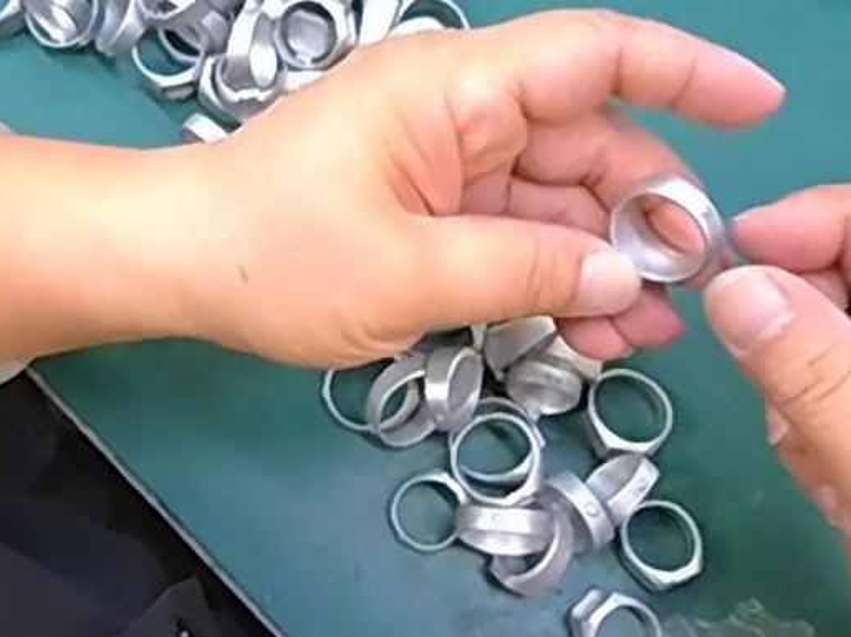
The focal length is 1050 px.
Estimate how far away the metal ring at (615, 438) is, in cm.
30.0
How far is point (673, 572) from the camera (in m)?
0.284
